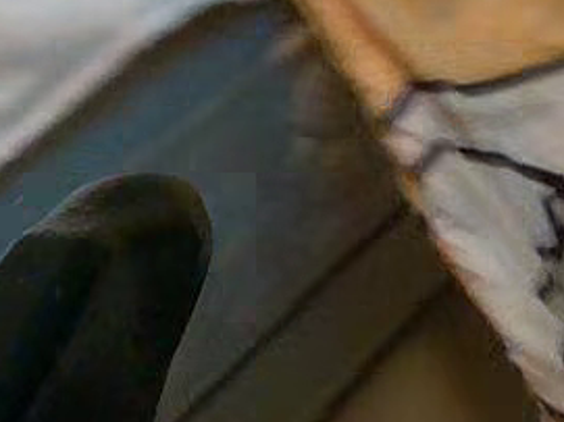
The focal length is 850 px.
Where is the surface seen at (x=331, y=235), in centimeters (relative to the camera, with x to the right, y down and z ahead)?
(3.0, 1.4, 48.7)

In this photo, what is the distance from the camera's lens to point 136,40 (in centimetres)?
26.0

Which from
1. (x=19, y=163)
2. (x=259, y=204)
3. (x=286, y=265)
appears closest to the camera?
(x=19, y=163)

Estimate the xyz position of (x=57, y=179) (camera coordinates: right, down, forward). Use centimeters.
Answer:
(-7.6, -1.1, 30.3)

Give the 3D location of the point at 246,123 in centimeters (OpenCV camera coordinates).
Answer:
(-1.4, -3.6, 35.0)

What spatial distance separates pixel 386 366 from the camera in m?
0.845

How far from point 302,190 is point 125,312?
34.3cm

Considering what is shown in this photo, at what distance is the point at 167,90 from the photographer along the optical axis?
0.307m

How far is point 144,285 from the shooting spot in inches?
3.40

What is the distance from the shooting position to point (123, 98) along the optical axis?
29.5cm

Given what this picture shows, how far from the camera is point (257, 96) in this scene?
34.1 centimetres

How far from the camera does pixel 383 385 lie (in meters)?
0.838

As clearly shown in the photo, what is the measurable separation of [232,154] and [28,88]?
11.3cm

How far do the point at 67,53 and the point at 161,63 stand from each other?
42 mm

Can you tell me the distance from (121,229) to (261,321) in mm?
426

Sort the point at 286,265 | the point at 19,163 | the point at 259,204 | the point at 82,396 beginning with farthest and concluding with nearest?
the point at 286,265 → the point at 259,204 → the point at 19,163 → the point at 82,396

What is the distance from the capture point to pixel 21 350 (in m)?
0.068

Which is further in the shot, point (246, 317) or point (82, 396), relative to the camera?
point (246, 317)

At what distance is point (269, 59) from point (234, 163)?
56 mm

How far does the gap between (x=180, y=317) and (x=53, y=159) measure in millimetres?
208

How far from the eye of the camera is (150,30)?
0.259 meters

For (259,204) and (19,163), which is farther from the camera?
(259,204)

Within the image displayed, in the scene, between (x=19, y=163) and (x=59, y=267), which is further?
(x=19, y=163)
